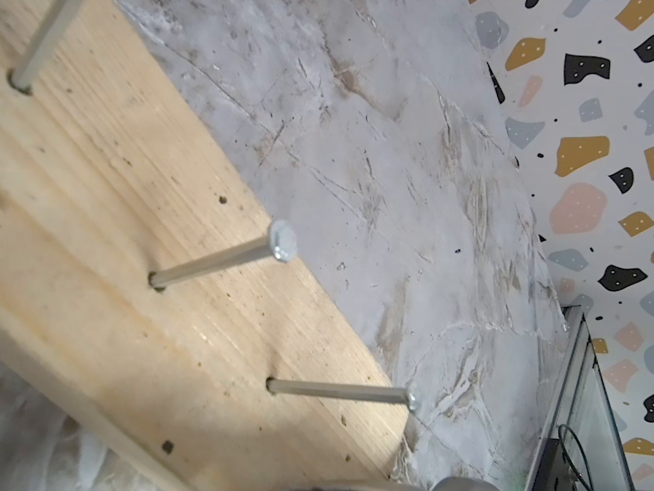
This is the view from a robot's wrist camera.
**Question:** If you measured straight from the wooden board near (58, 213) to the spot at pixel (336, 279) with a ruler, what would you get? No need to be exact. Write numbers in words.
**Answer:** Six inches

**Question:** In terms of depth, which comes first from the camera: the spot at pixel (607, 256) or the wooden board near (58, 213)?
**Answer:** The wooden board near (58, 213)

**Question:** How far does the spot at pixel (630, 363) lie from the point of view of this shot? No need to be exact. Write numbers in words.
**Answer:** Twenty-three inches

**Question:** How far is the spot at pixel (224, 457) to the spot at pixel (323, 217)? No need to be exact. Write numbers in words.
**Answer:** Five inches

**Question:** Now determine: the spot at pixel (224, 457) or the spot at pixel (323, 217), which is farther from the camera?
**Answer:** The spot at pixel (323, 217)

